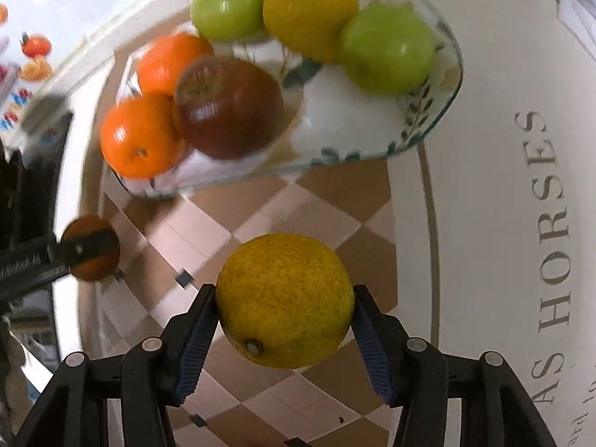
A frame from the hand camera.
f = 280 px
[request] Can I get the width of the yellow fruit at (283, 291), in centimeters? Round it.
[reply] Approx. 5 centimeters.
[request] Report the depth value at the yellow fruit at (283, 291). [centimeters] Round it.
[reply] Approx. 9 centimeters.
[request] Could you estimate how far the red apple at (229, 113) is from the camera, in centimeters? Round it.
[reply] Approx. 13 centimeters.
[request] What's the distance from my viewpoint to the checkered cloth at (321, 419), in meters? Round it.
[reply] Approx. 0.15 meters.
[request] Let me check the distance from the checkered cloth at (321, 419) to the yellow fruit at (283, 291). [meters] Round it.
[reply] Approx. 0.13 meters.
